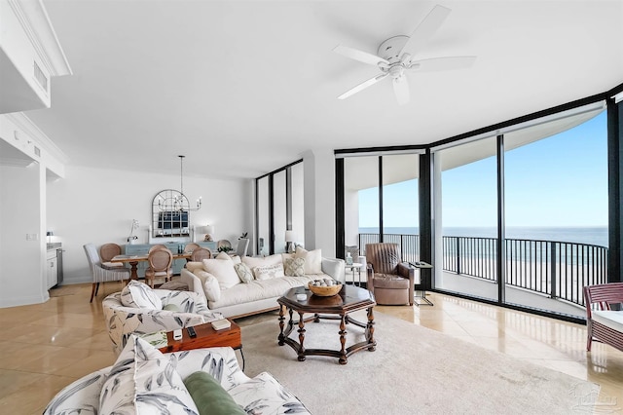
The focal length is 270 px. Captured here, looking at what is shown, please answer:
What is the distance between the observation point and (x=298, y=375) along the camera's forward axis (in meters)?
2.34

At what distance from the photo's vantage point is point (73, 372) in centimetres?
244

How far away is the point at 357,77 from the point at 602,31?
180cm

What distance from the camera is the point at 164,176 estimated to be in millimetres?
7387

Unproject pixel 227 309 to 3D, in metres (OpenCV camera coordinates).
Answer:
(-1.06, 1.28, 3.44)

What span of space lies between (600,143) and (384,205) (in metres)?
3.03

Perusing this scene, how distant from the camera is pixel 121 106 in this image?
10.4 feet

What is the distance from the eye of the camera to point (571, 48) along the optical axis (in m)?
2.20

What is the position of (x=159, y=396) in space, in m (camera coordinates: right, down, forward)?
(-0.45, 0.56, 0.81)

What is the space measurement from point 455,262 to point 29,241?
8210 millimetres

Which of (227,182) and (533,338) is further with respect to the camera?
(227,182)

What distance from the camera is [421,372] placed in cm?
235

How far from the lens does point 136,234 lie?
7004 millimetres

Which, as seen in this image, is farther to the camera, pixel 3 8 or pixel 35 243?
pixel 35 243

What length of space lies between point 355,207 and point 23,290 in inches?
233

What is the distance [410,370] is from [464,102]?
9.77 ft

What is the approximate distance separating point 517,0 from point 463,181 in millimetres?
3725

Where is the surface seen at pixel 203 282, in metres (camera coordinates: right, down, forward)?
(-1.33, 0.92, 3.37)

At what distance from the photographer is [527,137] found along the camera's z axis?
14.1 feet

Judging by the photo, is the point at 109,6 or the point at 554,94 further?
the point at 554,94

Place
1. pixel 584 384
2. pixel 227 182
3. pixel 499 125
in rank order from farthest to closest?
pixel 227 182, pixel 499 125, pixel 584 384

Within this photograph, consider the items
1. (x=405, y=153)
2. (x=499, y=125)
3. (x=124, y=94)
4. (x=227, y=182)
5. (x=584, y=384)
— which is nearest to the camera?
(x=584, y=384)

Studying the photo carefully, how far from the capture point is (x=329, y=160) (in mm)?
5320
